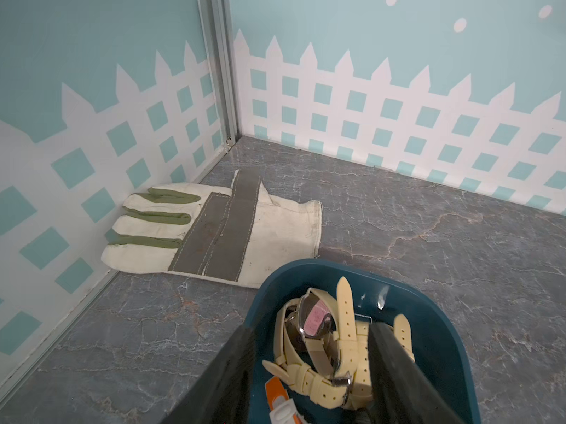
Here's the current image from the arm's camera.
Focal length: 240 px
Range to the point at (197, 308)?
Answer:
About 24.9 cm.
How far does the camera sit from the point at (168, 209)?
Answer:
About 31.9 cm.
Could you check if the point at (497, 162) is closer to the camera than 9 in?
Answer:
Nope.
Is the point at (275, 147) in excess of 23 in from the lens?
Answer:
Nope.
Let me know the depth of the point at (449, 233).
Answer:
About 31.7 cm.
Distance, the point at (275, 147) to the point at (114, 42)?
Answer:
About 24.0 cm.
